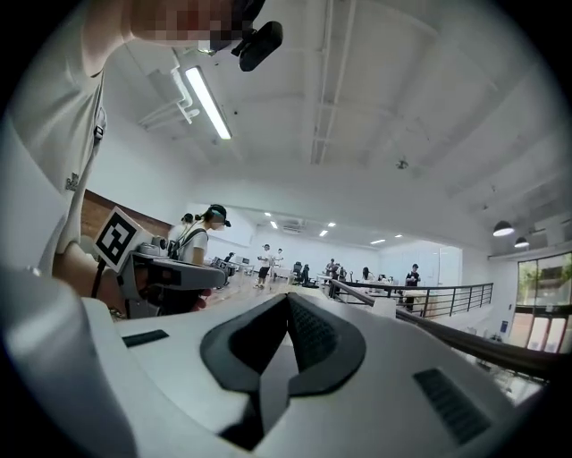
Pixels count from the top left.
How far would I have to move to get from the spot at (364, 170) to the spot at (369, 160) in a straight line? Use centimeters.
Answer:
Roughly 25.5 centimeters.
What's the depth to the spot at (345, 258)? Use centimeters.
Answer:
Roughly 520.9 centimeters.
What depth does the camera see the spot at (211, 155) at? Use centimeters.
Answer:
Roughly 281.2 centimeters.
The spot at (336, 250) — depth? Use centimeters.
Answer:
Roughly 529.1 centimeters.
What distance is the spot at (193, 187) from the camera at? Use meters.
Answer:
Roughly 2.949 meters.
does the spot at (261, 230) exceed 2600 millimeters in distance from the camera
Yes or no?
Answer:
Yes.
